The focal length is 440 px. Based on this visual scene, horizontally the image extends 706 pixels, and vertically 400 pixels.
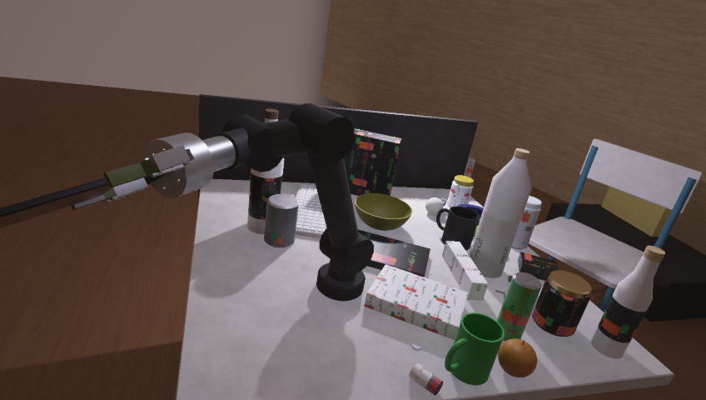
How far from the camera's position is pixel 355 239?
2.815 ft

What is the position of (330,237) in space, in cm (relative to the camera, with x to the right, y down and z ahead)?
(-4.3, 7.2, 85.2)

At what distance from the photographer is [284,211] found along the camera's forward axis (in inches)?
39.41

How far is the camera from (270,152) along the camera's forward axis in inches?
28.60

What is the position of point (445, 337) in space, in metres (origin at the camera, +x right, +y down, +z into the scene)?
(0.177, 0.263, 0.843)

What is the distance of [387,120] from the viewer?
1.452 m

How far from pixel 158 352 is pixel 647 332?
2206 millimetres

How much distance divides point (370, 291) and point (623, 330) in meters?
0.486

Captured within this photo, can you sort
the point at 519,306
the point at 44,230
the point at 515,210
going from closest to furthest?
the point at 519,306 → the point at 515,210 → the point at 44,230

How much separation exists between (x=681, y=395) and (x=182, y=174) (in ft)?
6.999

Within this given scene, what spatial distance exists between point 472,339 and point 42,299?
68.27 inches

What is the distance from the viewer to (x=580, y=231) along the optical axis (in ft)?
6.512

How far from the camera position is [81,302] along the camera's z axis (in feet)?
5.695

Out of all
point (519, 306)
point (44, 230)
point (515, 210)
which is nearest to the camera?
point (519, 306)

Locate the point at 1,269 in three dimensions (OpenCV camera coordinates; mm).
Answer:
(-1468, 290, 1840)

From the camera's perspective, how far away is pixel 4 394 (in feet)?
4.374

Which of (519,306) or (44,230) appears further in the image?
(44,230)

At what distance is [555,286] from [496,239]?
18.3cm

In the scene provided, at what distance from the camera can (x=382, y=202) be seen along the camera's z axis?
1.289m

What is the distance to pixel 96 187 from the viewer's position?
479 millimetres

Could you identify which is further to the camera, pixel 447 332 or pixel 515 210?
pixel 515 210

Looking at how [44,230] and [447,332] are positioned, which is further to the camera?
[44,230]

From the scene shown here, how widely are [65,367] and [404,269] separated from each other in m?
1.220
